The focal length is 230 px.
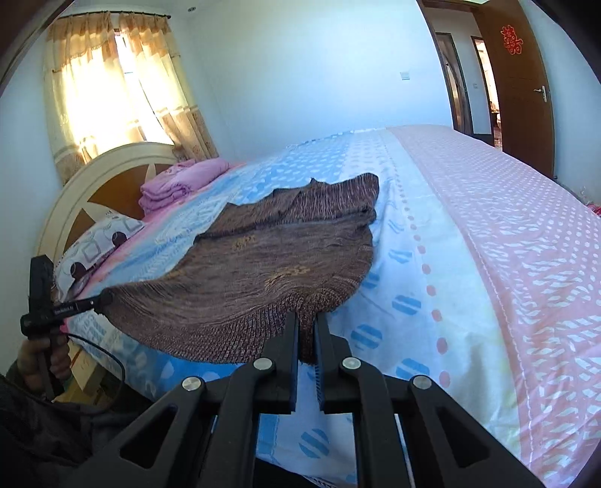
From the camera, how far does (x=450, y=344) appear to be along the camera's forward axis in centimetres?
15.4

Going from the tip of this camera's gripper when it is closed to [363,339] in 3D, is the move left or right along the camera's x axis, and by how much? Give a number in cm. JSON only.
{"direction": "right", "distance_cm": 5.2}

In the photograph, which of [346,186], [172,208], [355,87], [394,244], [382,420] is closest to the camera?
[382,420]

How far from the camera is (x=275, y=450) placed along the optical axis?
0.431 ft

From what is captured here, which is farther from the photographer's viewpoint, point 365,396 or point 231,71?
point 231,71

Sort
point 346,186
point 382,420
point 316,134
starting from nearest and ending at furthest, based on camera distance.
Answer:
point 382,420
point 346,186
point 316,134

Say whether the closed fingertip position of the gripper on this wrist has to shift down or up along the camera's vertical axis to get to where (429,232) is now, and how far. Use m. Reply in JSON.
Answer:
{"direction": "up", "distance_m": 0.071}

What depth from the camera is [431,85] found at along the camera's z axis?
1.46m

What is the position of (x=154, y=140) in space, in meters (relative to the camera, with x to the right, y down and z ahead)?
(-1.079, -0.863, 1.249)

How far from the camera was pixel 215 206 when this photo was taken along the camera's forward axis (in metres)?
0.70

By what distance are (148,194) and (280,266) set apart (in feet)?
4.32

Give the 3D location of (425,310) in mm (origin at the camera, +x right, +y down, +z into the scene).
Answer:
(114, 48, 189)

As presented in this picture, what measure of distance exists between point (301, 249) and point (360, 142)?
797 mm

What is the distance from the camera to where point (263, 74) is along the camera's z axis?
1737 millimetres

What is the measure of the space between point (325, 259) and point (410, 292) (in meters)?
0.11

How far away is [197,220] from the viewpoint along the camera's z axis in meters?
0.65

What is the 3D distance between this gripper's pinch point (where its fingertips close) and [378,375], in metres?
0.06

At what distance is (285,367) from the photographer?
8.1 centimetres

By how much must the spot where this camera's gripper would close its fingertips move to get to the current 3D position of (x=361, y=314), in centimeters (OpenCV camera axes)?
(5.5, 1.7, 8.4)

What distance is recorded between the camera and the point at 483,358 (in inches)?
5.04

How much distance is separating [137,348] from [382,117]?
2359 mm

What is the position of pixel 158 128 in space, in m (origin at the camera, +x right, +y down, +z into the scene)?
(-1.063, -0.957, 1.238)

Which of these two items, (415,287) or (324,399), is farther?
(415,287)

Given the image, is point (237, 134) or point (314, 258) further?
point (237, 134)

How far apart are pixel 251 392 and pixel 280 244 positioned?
0.966 feet

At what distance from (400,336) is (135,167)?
1.65 metres

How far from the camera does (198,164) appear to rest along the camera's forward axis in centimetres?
130.6
